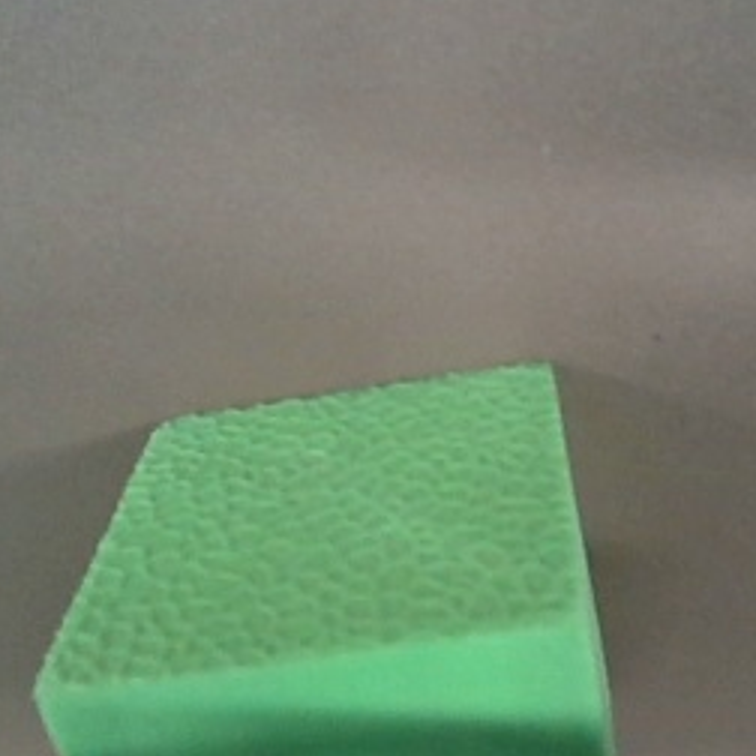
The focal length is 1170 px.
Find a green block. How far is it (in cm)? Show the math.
Position in the image: (328, 718)
Endpoints: (59, 747), (602, 663)
Apparent size = sqrt((602 - 59)**2 + (747 - 663)**2) = 549 px
True size ~ 5.9 cm
Depth = focal length * true size / apparent size = 1170 * 5.9 / 549 = 12.6 cm
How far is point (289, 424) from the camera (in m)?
0.167
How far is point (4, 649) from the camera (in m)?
0.196
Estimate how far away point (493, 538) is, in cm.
13.6
